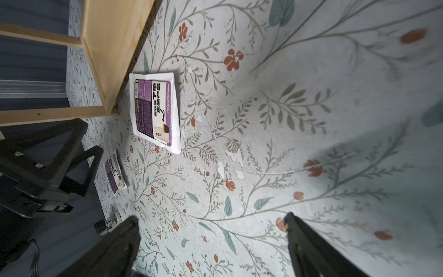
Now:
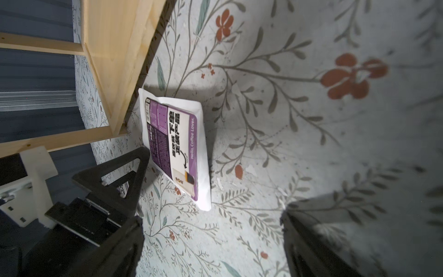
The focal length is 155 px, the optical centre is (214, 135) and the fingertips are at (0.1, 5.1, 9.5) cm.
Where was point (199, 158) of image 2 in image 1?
[172, 111]
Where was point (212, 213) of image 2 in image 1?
[179, 158]
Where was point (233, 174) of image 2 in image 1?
[190, 124]
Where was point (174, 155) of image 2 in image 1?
[155, 115]
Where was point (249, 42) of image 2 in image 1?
[195, 42]
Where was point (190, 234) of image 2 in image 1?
[166, 182]
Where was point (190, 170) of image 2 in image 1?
[167, 121]
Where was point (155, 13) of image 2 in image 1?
[142, 20]
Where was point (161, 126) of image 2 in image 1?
[147, 96]
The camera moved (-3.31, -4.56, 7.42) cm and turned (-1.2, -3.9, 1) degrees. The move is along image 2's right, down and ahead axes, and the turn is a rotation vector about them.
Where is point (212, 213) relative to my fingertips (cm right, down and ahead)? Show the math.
In image 1: (179, 158)
Lens distortion: small
Corrected for the turn = (179, 158) rotated by (1.2, 3.9, -1) degrees = (190, 155)
Disparity in y = 155 - 213 = -58 px
Pixels from centre = 155 - 135 = 20 px
Depth = (focal length * move down - pixels from centre * move ahead) / disparity = (155 * (-4.56) - 20 * 7.42) / (-58) = (-706.8 - 148.4) / (-58) = -855.2 / (-58) = 14.7 cm
Right of the camera: about -0.2 cm
Down from the camera: about 6.9 cm
Offset = (right, down, depth) - fingertips = (-0.2, 6.9, 14.7) - (0.1, 5.1, 9.5) = (-0.3, 1.8, 5.2) cm
Between the fingers? no
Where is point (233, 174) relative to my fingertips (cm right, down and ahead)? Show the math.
In image 1: (190, 124)
Lens distortion: small, but non-square pixels can throw off triangulation
Estimated depth: about 12.5 cm
Right of the camera: about 1.5 cm
Down from the camera: about 2.9 cm
Offset = (right, down, depth) - fingertips = (1.5, 2.9, 12.5) - (0.1, 5.1, 9.5) = (1.4, -2.2, 3.0) cm
Between the fingers? no
